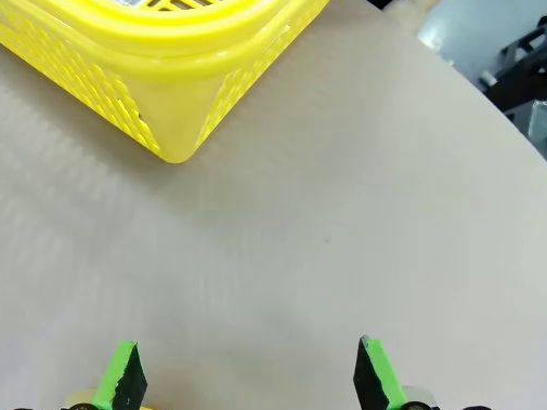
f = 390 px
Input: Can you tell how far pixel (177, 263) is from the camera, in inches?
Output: Pixel (177, 263) sits about 9.7in away.
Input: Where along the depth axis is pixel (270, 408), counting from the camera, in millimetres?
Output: Roughly 235mm from the viewpoint.
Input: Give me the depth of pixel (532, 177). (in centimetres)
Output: I'd say 33.0cm.
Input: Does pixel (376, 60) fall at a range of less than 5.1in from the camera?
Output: Nope
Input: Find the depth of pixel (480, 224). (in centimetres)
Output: 30.2cm or so.
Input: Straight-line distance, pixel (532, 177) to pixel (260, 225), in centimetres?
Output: That's roughly 27.6cm.
